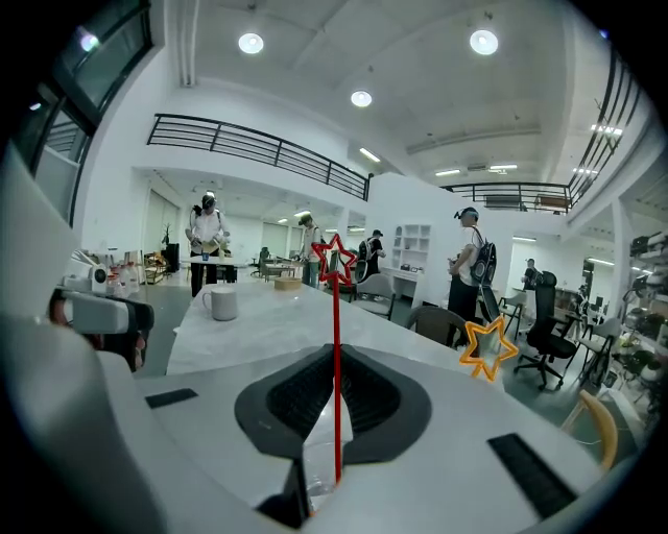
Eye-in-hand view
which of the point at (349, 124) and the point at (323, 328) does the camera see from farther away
The more distant is the point at (349, 124).
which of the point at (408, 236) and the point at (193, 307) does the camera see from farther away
The more distant is the point at (408, 236).
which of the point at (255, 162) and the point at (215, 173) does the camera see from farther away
The more distant is the point at (255, 162).
